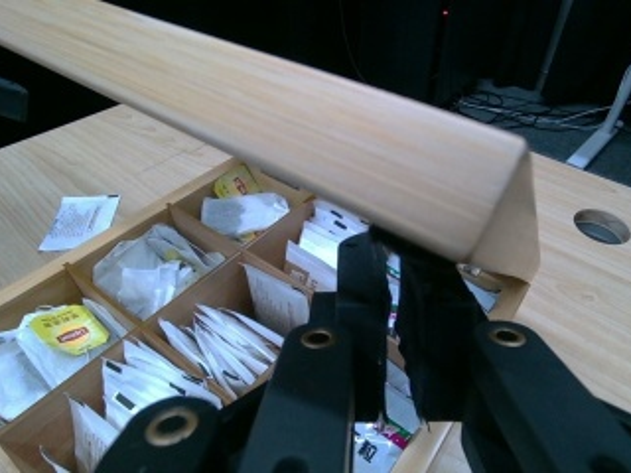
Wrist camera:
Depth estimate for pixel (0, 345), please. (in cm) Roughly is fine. 23
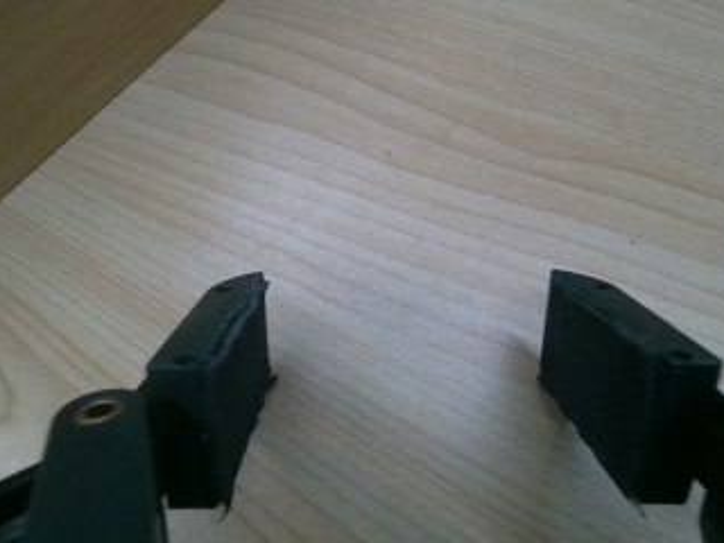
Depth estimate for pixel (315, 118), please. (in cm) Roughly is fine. 15
